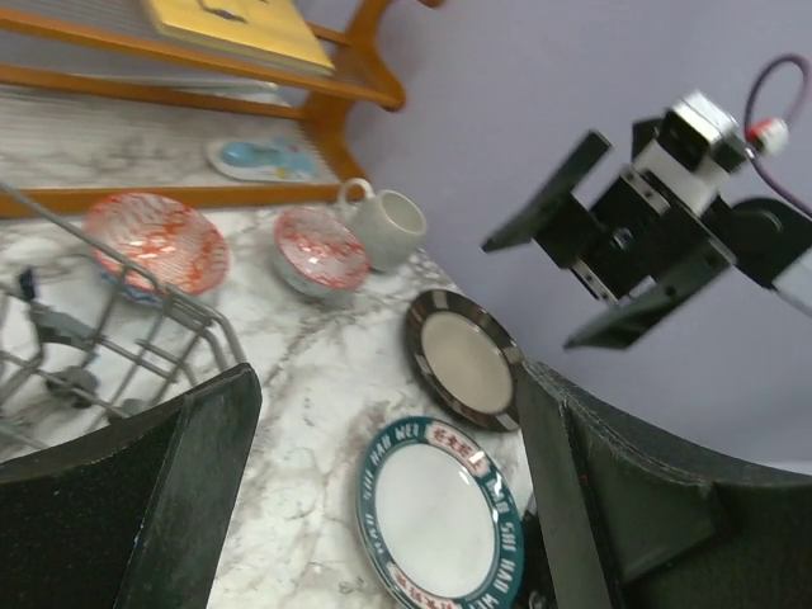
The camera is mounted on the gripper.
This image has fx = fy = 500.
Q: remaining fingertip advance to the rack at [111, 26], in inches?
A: around 14.6 inches
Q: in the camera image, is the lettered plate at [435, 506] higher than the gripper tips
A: no
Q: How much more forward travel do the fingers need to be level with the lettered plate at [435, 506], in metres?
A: around 0.086 metres
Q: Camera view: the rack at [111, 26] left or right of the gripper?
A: left
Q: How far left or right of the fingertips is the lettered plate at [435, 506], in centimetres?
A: right: 3.3 centimetres
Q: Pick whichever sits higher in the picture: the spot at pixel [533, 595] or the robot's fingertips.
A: the robot's fingertips
